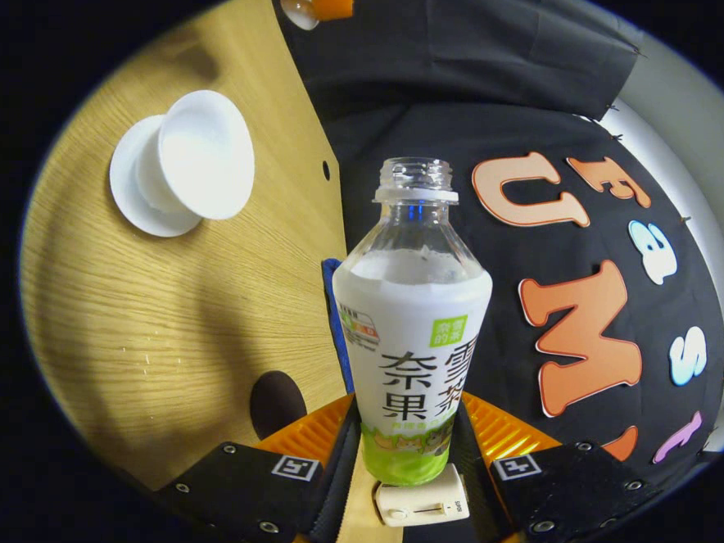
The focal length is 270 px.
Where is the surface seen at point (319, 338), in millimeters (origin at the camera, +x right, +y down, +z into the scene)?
(-60, 103, 347)

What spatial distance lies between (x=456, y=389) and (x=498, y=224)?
1.966 ft

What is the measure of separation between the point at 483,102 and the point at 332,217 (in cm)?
79.6

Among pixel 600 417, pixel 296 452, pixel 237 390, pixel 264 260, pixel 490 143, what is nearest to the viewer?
pixel 296 452

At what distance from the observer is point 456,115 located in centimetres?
76.2

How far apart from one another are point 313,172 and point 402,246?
1.702 feet

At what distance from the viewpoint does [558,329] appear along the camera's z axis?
1.435ft

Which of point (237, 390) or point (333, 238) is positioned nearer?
point (237, 390)

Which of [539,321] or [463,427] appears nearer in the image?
[463,427]

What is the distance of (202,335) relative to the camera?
139mm

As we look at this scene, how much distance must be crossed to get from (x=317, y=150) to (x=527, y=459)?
710 millimetres

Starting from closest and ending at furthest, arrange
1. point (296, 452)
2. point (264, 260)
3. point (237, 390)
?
point (296, 452)
point (237, 390)
point (264, 260)

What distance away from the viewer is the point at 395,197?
8.1 cm

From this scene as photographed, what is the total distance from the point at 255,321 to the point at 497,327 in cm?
47.4

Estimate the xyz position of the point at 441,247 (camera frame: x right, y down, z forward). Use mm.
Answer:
(24, -8, 78)

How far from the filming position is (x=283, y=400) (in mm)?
201

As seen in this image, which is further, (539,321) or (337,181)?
(337,181)

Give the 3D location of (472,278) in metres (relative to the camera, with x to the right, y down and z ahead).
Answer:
(0.032, 0.002, 0.072)

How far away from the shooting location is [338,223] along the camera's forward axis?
2.095 feet

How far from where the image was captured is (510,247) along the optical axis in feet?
1.78

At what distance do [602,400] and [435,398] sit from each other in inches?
24.75

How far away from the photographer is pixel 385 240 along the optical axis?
3.25 inches

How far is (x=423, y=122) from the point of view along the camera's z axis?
0.77m
